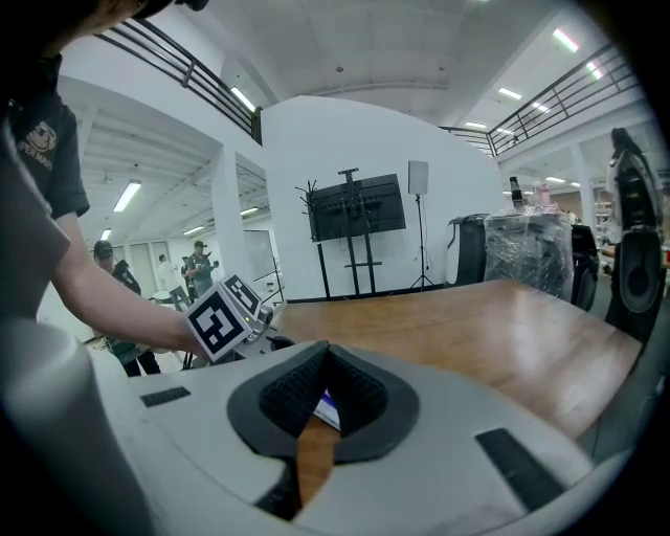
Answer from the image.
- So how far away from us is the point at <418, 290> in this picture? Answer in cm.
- About 205.7 cm from the camera.
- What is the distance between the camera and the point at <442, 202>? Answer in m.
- Roughly 1.833 m from the viewpoint.
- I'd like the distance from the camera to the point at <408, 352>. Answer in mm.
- 294 mm, roughly.
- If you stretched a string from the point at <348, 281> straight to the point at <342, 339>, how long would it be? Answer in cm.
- Just about 186.0 cm.
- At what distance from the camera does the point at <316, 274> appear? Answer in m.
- Depth: 2.370 m.
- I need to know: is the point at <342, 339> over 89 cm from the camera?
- Nope.
